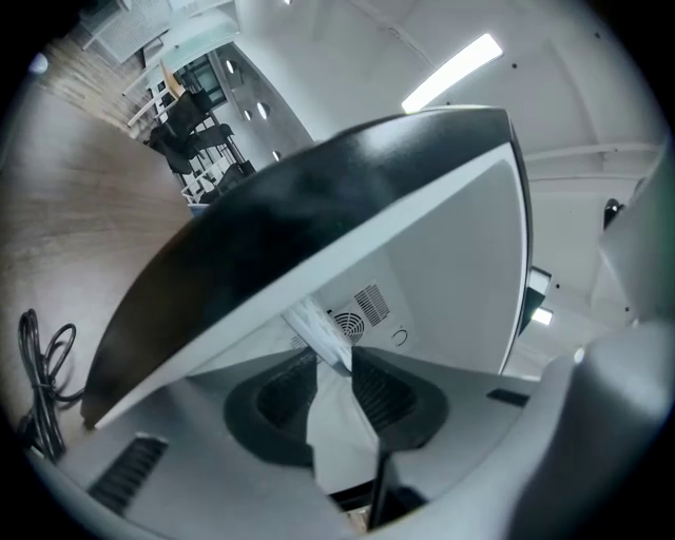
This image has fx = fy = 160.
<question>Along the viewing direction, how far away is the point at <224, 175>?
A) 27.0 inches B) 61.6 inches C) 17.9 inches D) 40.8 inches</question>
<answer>B) 61.6 inches</answer>
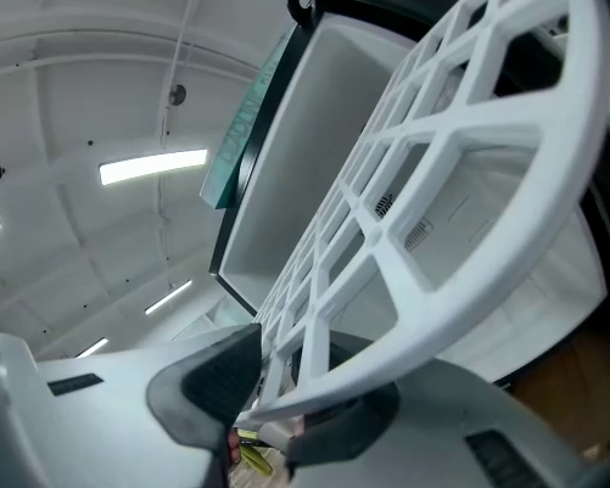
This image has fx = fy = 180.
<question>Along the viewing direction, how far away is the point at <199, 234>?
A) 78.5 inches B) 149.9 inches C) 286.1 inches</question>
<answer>B) 149.9 inches</answer>
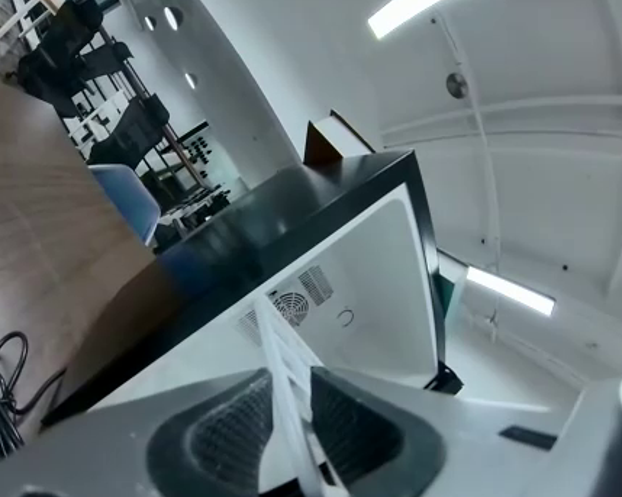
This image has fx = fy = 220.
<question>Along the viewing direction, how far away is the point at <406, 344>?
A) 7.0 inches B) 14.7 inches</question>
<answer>B) 14.7 inches</answer>
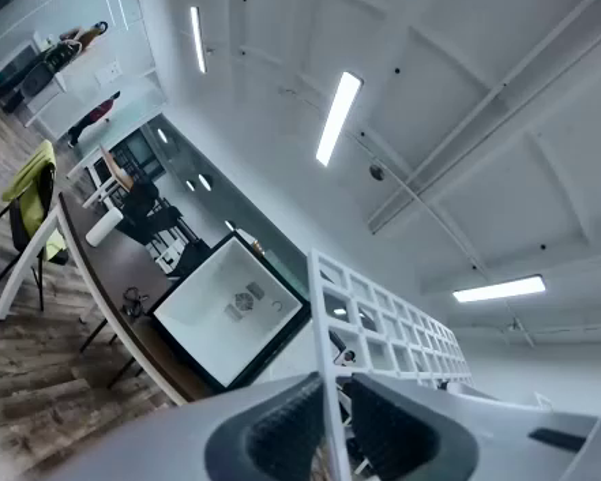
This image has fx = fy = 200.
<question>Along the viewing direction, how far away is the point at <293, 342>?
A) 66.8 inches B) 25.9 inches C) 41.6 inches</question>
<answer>B) 25.9 inches</answer>
